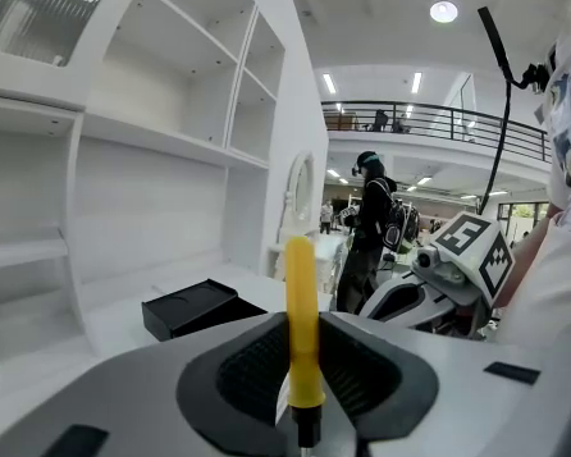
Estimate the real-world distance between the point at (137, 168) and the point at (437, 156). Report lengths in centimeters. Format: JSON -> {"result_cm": 456.7}
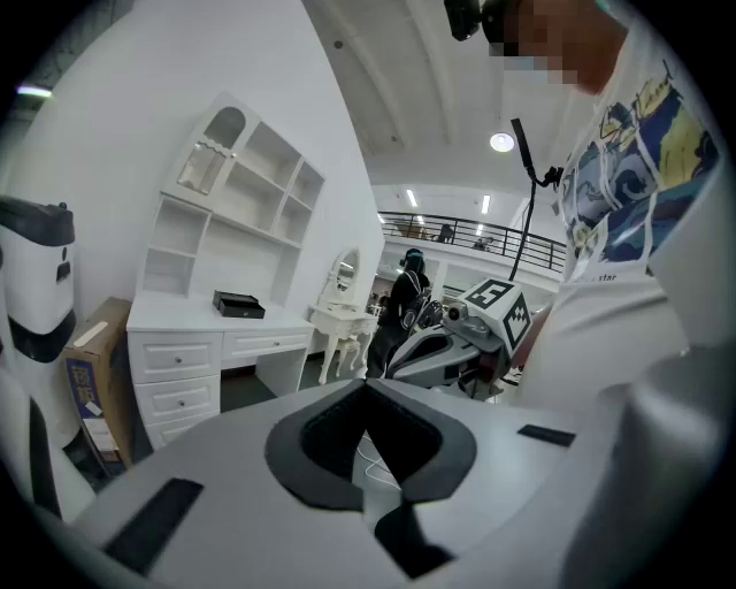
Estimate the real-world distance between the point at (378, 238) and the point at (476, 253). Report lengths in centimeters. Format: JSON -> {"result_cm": 256.4}
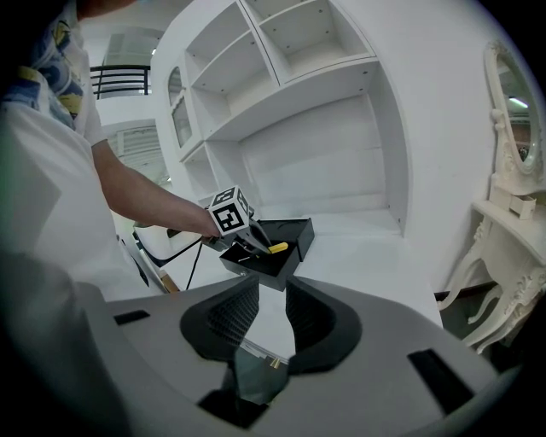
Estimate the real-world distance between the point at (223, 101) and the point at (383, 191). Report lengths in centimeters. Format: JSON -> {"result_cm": 94.5}
